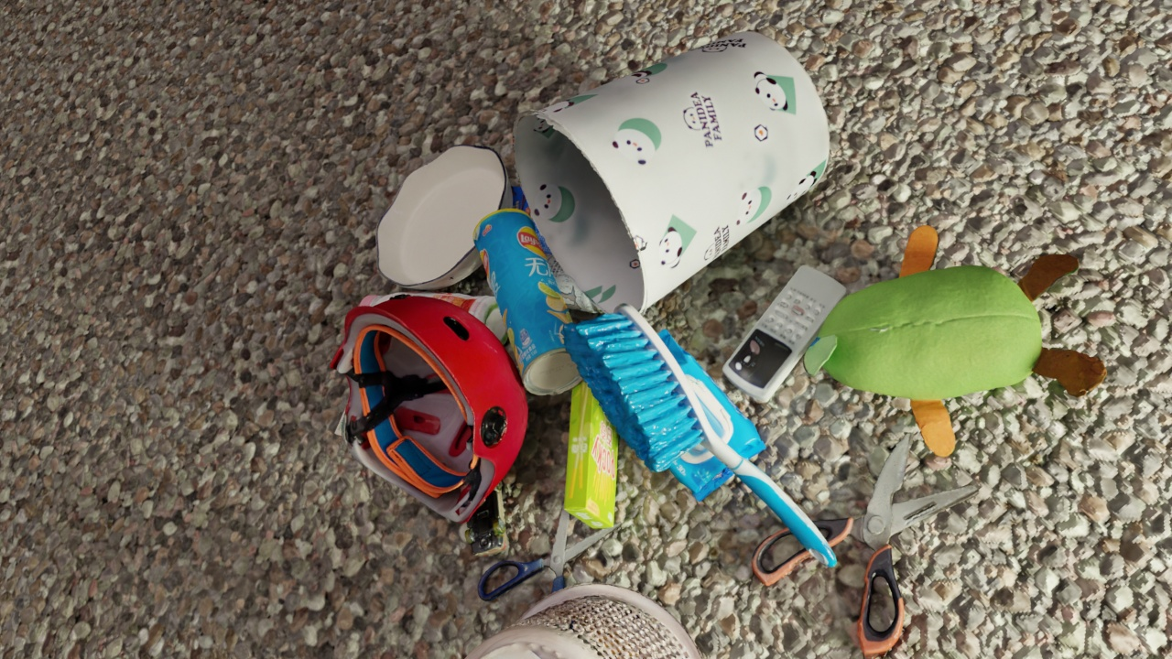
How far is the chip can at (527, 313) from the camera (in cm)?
88.2
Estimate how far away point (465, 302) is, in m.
0.981
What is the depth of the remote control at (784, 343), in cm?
87.1
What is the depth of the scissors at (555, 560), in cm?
87.1
